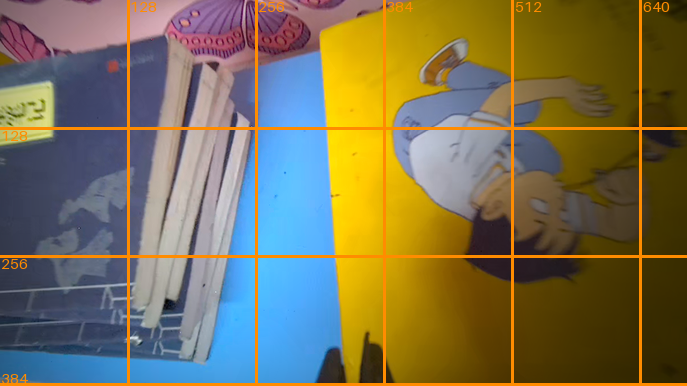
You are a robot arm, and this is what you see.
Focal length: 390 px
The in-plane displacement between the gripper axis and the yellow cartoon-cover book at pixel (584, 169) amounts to 81 mm to the right and 22 mm up.
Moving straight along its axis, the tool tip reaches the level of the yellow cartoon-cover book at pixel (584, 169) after 52 mm.
